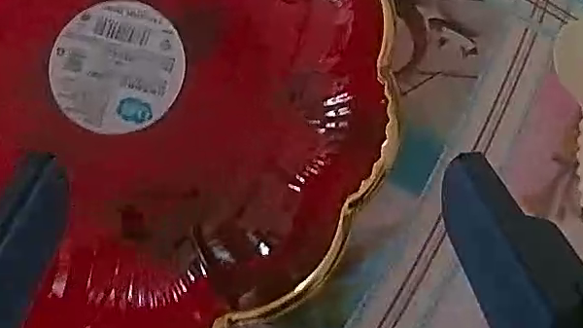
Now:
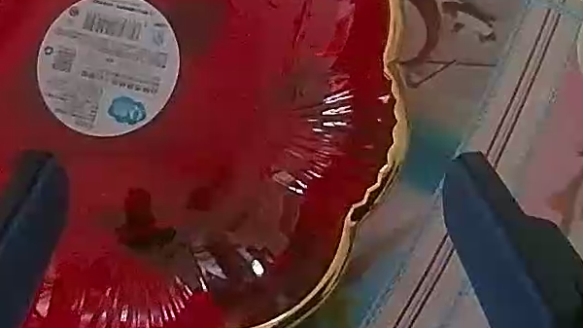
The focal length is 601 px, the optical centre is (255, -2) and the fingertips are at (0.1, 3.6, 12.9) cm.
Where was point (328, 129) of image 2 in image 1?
[327, 130]
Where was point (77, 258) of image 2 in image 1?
[87, 243]
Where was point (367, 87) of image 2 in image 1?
[363, 91]
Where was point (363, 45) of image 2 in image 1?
[359, 53]
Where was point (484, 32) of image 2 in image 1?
[467, 47]
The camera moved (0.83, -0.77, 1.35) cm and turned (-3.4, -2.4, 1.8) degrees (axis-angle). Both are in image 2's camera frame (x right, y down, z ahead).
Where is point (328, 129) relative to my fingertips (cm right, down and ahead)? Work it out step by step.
Match in image 1: (327, 130)
Lens distortion: small
With the camera's turn undone = (327, 130) rotated by (3.4, 2.4, -1.8) degrees = (355, 91)
Shift in y = 91 - 129 = -38 px
Pixels from centre = 91 - (-2) = 93 px
Depth = (focal length × move down - pixels from centre × move ahead) / shift = (601 × (-0.77) - 93 × 1.35) / (-38) = (-462.77 - 125.55) / (-38) = -588.32 / (-38) = 15.5 cm
Right of the camera = (x - centre x) × depth / focal length = (328 - 255) × 15.5 / 601 = 1.9 cm
Down from the camera = (y - centre y) × depth / focal length = (129 - (-2)) × 15.5 / 601 = 3.4 cm
From the fingertips = (right, down, depth) - fingertips = (1.9, 3.4, 15.5) - (0.1, 3.6, 12.9) = (1.8, -0.2, 2.6) cm
Between the fingers? no
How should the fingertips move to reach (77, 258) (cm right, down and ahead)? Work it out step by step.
Match in image 1: (87, 243)
Lens distortion: significant, but it mostly cancels in the depth
With the camera's turn undone = (87, 243) rotated by (3.4, 2.4, -1.8) degrees = (124, 205)
Shift in y = 205 - 258 = -53 px
Pixels from centre = 205 - (-2) = 207 px
Depth = (focal length × move down - pixels from centre × move ahead) / shift = (601 × (-0.77) - 207 × 1.35) / (-53) = (-462.77 - 279.45) / (-53) = -742.22 / (-53) = 14.0 cm
Right of the camera ≈ -4.6 cm
Down from the camera ≈ 6.7 cm
From the fingertips = (right, down, depth) - fingertips = (-4.6, 6.7, 14.0) - (0.1, 3.6, 12.9) = (-4.7, 3.1, 1.1) cm
Between the fingers? no
